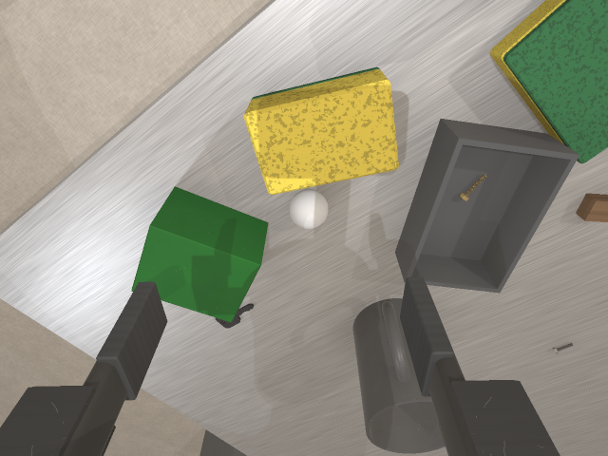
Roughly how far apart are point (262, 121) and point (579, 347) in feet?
1.374

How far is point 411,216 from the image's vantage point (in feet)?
1.008

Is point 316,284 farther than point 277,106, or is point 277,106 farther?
point 316,284

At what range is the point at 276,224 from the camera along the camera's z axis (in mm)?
325

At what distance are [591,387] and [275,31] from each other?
1.719 ft

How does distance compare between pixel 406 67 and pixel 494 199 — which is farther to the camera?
pixel 494 199

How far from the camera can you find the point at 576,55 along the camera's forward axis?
22.3 centimetres

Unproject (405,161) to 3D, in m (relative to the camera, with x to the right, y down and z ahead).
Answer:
(0.078, -0.052, 0.291)

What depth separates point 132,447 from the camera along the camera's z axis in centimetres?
186.6

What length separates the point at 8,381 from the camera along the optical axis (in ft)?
5.150

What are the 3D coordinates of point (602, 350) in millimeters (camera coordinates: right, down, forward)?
(328, 134, 411)

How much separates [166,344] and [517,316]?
14.68 inches

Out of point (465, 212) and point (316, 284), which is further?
point (316, 284)

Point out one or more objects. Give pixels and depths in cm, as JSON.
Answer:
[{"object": "box", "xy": [201, 255], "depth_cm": 26.9}, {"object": "mug", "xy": [391, 386], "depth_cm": 29.8}, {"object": "ball", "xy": [308, 209], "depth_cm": 28.2}, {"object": "sponge", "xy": [324, 131], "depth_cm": 23.7}, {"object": "tray", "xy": [491, 210], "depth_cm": 31.1}, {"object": "bolt", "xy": [472, 188], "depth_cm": 29.5}]

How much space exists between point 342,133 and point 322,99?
0.025 m

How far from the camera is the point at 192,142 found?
0.284 meters

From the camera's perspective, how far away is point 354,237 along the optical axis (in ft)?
1.088

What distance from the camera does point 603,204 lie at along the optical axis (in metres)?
0.296
